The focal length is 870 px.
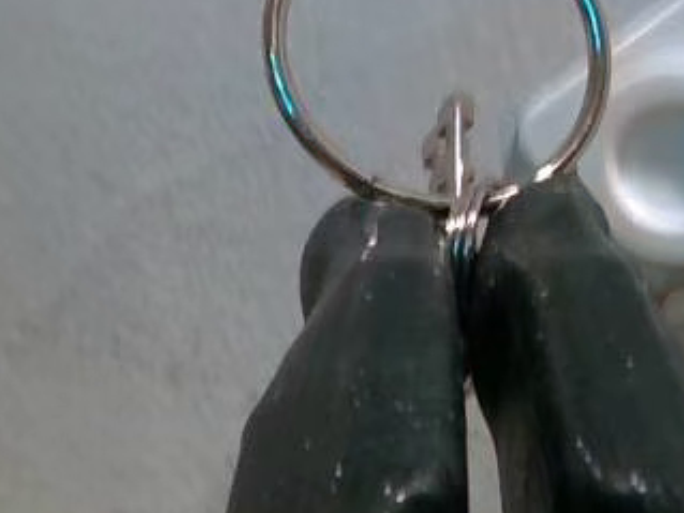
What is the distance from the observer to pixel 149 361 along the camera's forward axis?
0.194 metres

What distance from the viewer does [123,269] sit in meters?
0.194

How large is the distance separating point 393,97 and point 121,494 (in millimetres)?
118

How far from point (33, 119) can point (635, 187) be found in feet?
0.456

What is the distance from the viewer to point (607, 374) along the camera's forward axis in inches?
2.53

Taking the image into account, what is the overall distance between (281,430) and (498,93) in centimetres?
8.4

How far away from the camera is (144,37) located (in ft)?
0.580

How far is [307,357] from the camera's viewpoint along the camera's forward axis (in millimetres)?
70

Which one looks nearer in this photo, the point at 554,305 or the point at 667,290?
the point at 554,305

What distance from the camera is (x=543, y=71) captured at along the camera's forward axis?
0.129 m

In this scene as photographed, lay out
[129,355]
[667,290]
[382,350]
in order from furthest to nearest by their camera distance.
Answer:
[129,355], [667,290], [382,350]

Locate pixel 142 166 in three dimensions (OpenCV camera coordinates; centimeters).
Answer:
(-4.2, -1.9, 18.4)

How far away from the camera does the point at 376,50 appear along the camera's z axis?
0.476 ft

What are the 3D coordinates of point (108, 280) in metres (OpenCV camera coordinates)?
(-0.052, 0.005, 0.197)

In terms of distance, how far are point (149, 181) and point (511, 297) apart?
119 mm

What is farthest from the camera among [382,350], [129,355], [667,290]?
[129,355]

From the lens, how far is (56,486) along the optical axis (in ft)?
0.727

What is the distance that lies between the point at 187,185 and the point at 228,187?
0.44 inches

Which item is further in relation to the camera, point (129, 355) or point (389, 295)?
point (129, 355)

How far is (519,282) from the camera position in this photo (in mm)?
80

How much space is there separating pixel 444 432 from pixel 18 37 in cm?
17.0

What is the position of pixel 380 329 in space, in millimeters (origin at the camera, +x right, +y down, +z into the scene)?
(3, 6, 69)
